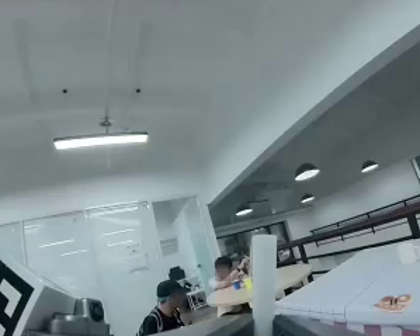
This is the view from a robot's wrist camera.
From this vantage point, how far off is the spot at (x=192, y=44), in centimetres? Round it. Approximately 281 centimetres.
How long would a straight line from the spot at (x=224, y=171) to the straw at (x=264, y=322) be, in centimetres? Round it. I get 351 centimetres.
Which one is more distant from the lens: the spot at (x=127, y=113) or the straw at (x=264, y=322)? The farther one is the spot at (x=127, y=113).
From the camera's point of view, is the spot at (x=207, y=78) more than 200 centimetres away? yes
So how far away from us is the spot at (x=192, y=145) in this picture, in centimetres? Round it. About 460 centimetres from the camera.
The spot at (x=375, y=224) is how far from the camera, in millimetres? I'd estimate 1299 millimetres.
